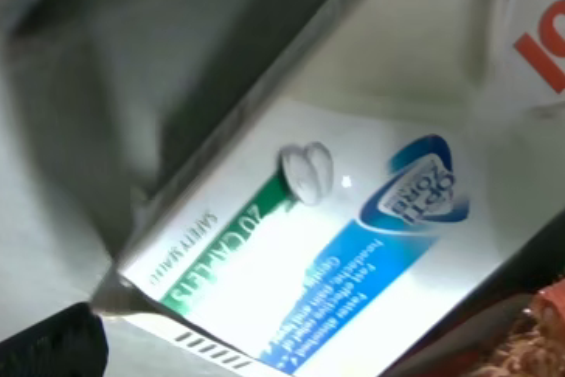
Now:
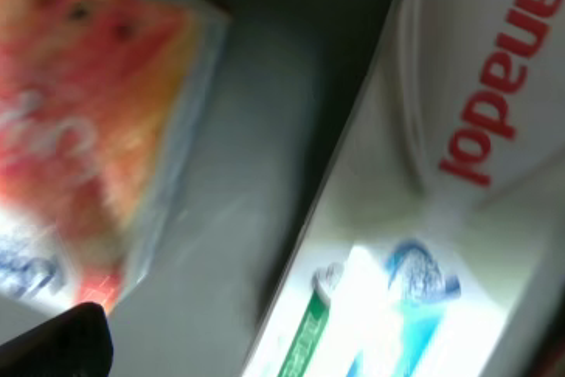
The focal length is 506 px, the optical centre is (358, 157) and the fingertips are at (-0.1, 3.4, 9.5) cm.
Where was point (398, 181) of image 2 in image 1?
[454, 50]
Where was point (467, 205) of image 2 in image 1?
[526, 110]
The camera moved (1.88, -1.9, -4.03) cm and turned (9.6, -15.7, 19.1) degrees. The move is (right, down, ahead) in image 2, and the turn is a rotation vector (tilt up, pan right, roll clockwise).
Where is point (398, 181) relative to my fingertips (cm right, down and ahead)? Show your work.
Match in image 1: (454, 50)
Lens distortion: small
Without the rotation = (454, 50) rotated by (-9.6, 15.7, -19.1) degrees = (572, 79)
Shift in x = 572 − 398 = 174 px
Pixels from centre = 572 − 358 = 214 px
Depth = (focal length × move right − pixels from centre × move ahead) ÷ shift = (506 × 1.88 − 214 × (-4.03)) ÷ 174 = (951.28 − (-862.42)) ÷ 174 = 1813.7 ÷ 174 = 10.4 cm
Right of the camera = (x − centre x) × depth ÷ focal length = (398 − 358) × 10.4 ÷ 506 = 0.8 cm
Down from the camera = (y − centre y) × depth ÷ focal length = (181 − 157) × 10.4 ÷ 506 = 0.5 cm
Offset = (right, down, depth) − fingertips = (0.8, 0.5, 10.4) − (-0.1, 3.4, 9.5) = (0.9, -2.9, 0.9) cm
Would closing now pinch that exact spot? no
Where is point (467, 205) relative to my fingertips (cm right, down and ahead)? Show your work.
Match in image 1: (526, 110)
Lens distortion: small
Without the rotation = (526, 110) rotated by (-9.6, 15.7, -19.1) degrees = (680, 109)
Shift in x = 680 − 467 = 213 px
Pixels from centre = 680 − 358 = 322 px
Depth = (focal length × move right − pixels from centre × move ahead) ÷ shift = (506 × 1.88 − 322 × (-4.03)) ÷ 213 = (951.28 − (-1297.66)) ÷ 213 = 2248.94 ÷ 213 = 10.6 cm
Right of the camera = (x − centre x) × depth ÷ focal length = (467 − 358) × 10.6 ÷ 506 = 2.3 cm
Down from the camera = (y − centre y) × depth ÷ focal length = (205 − 157) × 10.6 ÷ 506 = 1.0 cm
Offset = (right, down, depth) − fingertips = (2.3, 1.0, 10.6) − (-0.1, 3.4, 9.5) = (2.4, -2.4, 1.1) cm
Would closing now pinch that exact spot? no
